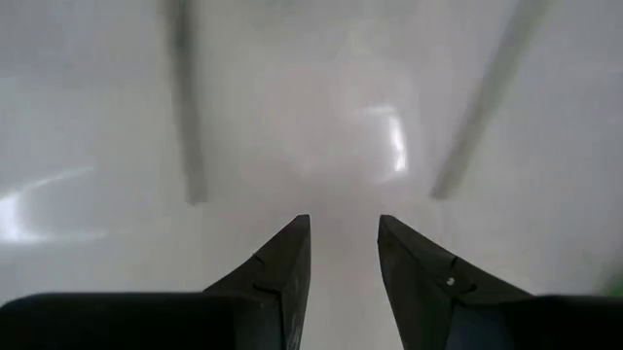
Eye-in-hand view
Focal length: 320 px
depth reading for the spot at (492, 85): 7.0 inches.
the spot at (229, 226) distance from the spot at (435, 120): 5.2 inches.
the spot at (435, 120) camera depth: 7.0 inches.
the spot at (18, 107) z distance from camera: 7.6 inches.
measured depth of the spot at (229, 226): 7.1 inches.
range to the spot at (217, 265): 7.0 inches.
